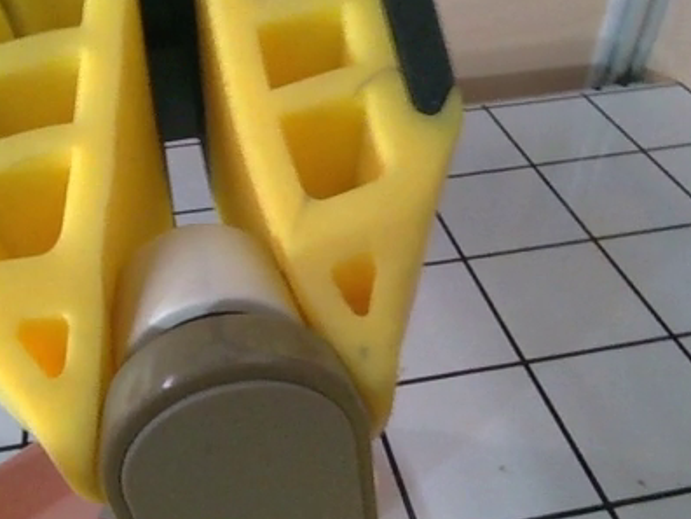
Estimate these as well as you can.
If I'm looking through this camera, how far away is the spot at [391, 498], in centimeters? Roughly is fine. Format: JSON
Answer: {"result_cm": 36}
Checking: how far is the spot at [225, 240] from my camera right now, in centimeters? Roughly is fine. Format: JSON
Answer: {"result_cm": 7}
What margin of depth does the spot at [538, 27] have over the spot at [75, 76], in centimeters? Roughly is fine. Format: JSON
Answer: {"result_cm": 66}
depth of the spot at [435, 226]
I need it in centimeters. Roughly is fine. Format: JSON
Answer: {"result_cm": 53}
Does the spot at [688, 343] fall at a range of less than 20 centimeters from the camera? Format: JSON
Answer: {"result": false}
